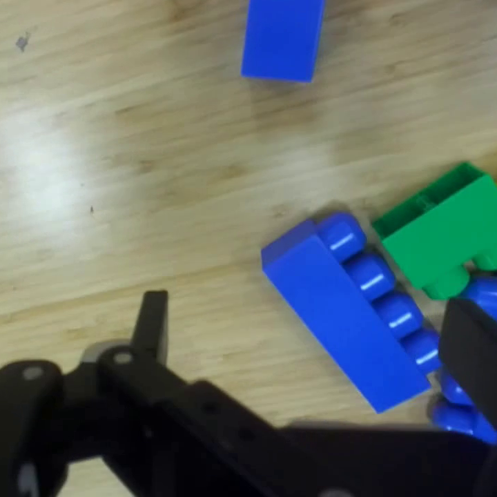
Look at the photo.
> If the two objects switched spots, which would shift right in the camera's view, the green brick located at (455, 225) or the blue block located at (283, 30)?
the blue block
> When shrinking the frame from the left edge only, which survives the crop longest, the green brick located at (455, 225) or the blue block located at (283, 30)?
the green brick
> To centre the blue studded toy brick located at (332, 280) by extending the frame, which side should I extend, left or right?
right
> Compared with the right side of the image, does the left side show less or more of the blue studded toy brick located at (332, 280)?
less
